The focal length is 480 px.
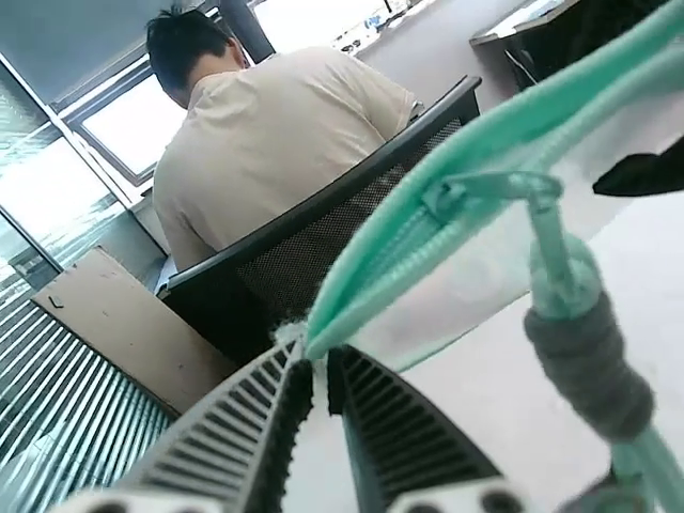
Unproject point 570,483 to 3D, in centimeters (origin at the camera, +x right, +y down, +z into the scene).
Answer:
(14.5, 14.1, 29.5)

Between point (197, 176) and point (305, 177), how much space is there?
6.87 inches

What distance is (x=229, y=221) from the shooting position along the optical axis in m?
0.787

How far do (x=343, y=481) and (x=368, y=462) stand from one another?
33.1 cm

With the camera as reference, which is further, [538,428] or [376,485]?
[538,428]

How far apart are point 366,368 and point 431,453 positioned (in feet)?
0.098

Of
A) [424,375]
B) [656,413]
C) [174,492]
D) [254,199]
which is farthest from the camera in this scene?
[254,199]

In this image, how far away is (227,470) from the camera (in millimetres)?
88

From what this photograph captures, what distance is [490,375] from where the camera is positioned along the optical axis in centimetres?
38.9

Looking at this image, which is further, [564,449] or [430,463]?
[564,449]

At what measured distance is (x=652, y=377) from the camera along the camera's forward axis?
318 mm

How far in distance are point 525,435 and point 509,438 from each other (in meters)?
0.011

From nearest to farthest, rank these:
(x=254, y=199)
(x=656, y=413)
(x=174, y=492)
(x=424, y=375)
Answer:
(x=174, y=492)
(x=656, y=413)
(x=424, y=375)
(x=254, y=199)

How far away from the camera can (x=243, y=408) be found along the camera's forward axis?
0.335 ft

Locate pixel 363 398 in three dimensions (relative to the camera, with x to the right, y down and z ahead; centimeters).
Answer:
(0.7, 3.2, 10.6)

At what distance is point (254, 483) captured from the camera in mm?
86

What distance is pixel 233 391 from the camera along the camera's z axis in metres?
0.108

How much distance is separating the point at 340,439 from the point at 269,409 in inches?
13.81

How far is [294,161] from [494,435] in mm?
539

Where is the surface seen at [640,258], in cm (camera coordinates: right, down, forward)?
(25.4, 0.6, 39.9)

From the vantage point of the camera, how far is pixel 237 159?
30.88 inches

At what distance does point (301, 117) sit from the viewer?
0.784 m
